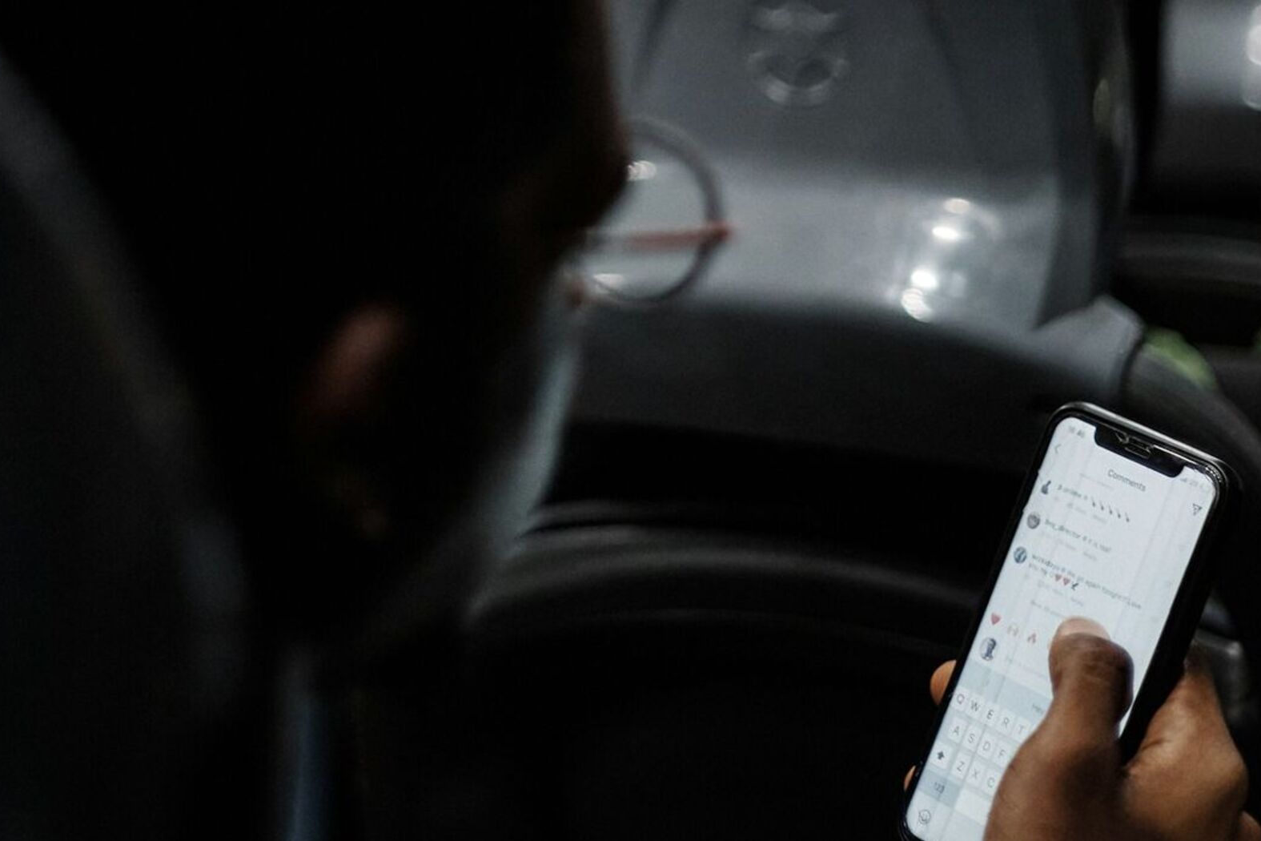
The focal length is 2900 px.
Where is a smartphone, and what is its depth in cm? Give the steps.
Position in the image: (1056, 571)
Edges: (924, 838), (1175, 442)
Apparent size = sqrt((1175 - 924)**2 + (838 - 442)**2) = 469 px
True size ~ 13.3 cm
Depth = focal length * true size / apparent size = 2900 * 13.3 / 469 = 82.2 cm
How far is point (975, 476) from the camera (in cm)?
100.9
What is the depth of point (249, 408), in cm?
77.6
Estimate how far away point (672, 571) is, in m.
1.022
